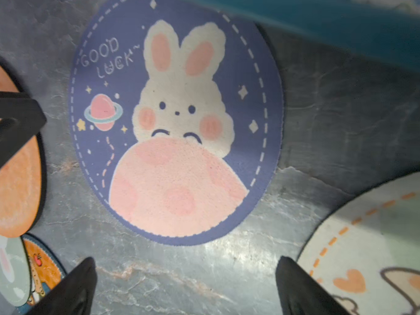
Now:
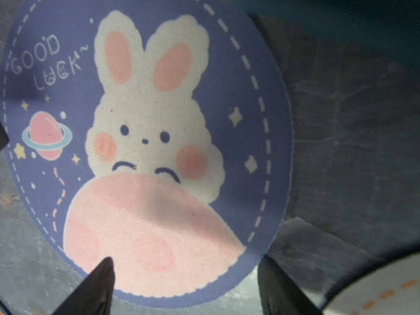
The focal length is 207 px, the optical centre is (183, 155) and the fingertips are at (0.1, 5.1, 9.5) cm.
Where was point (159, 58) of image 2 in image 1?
[190, 52]
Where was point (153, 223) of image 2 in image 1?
[180, 176]
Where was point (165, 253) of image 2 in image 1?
[188, 199]
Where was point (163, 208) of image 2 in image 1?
[188, 163]
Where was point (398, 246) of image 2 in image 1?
[363, 184]
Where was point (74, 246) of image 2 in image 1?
[117, 199]
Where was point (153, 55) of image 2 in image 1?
[186, 50]
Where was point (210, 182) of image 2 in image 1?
[223, 141]
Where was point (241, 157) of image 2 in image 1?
[246, 121]
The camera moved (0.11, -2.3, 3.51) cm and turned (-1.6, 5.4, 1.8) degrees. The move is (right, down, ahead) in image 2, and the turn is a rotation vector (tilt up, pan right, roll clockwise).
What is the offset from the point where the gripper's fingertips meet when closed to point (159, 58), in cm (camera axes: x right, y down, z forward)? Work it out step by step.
Same point in image 1: (190, 52)
Lens distortion: small, but non-square pixels can throw off triangulation
Depth ≈ 8.9 cm
Right of the camera ≈ -1.0 cm
Down from the camera ≈ -3.9 cm
From the fingertips = (right, down, depth) − fingertips = (-1.0, -3.9, 8.9) − (0.1, 5.1, 9.5) = (-1.1, -9.0, -0.6) cm
Between the fingers? no
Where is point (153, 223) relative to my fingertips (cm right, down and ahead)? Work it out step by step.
Same point in image 1: (180, 176)
Lens distortion: small
Corrected for the turn = (180, 176) rotated by (1.6, -5.4, -1.8) degrees = (161, 171)
Shift in y = 171 − 223 = -52 px
Pixels from centre = 171 − 155 = 16 px
Depth = (focal length × move down − pixels from centre × move ahead) ÷ shift = (207 × (-2.3) − 16 × 3.51) ÷ (-52) = (-476.1 − 56.16) ÷ (-52) = -532.26 ÷ (-52) = 10.2 cm
Right of the camera ≈ -1.5 cm
Down from the camera ≈ 3.1 cm
From the fingertips = (right, down, depth) − fingertips = (-1.5, 3.1, 10.2) − (0.1, 5.1, 9.5) = (-1.6, -2.0, 0.7) cm
Between the fingers? maybe
